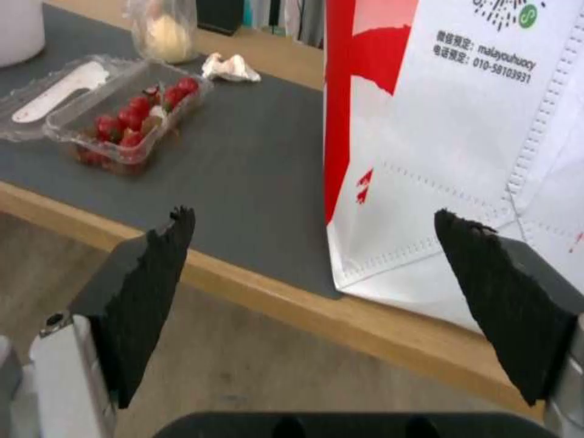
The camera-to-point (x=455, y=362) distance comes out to 24.6 centimeters.
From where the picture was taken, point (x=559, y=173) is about 18.3 centimeters away.
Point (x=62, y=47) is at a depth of 46.9 centimeters.
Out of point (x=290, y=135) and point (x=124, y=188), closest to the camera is point (x=124, y=188).
